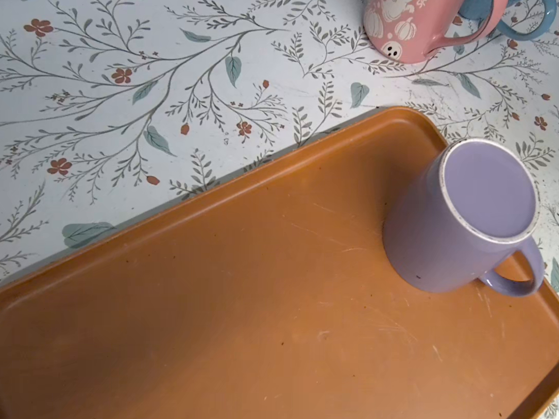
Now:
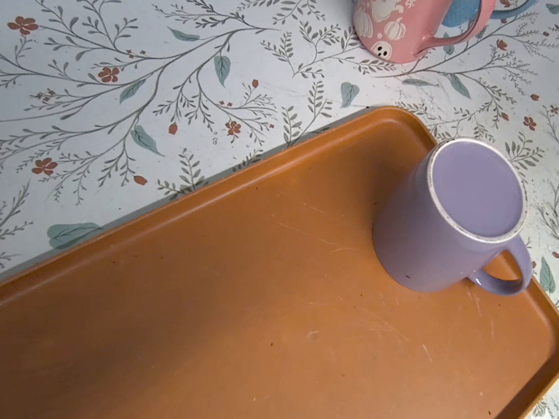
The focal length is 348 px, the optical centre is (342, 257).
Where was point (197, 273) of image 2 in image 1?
[208, 272]
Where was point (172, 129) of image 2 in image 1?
[184, 130]
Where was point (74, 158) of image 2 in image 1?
[88, 159]
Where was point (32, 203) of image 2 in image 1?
[47, 203]
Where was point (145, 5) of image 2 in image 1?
[158, 7]
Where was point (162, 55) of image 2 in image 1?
[174, 56]
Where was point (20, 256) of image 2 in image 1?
[36, 255]
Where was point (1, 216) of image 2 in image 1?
[17, 216]
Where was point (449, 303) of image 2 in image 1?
[459, 304]
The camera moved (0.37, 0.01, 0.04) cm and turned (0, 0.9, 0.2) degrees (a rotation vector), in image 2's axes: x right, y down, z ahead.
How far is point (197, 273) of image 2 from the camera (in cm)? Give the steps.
Match in image 1: (208, 272)
Lens distortion: small
Corrected for the turn = (208, 272) rotated by (0, -0.9, -0.2) degrees = (202, 273)
Parallax in x = 202 - 197 = 5 px, too small to triangulate
Estimated depth ≈ 25.1 cm
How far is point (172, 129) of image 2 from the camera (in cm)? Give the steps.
Match in image 1: (184, 130)
Lens distortion: small, but non-square pixels can throw off triangulation
Estimated depth ≈ 28.5 cm
